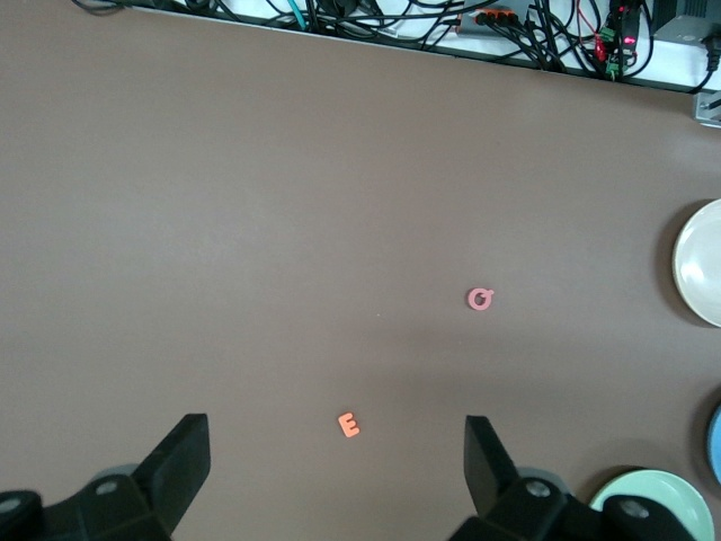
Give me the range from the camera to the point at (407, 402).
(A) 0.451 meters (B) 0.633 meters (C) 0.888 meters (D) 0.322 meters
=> B
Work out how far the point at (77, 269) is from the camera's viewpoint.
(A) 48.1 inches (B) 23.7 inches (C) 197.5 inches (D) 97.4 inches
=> B
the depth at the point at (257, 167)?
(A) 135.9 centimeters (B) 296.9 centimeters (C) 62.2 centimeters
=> C
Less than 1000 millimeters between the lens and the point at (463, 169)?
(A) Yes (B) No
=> A
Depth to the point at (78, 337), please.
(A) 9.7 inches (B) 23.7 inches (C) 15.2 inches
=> B
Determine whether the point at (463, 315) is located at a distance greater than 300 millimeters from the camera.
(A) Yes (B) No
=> A
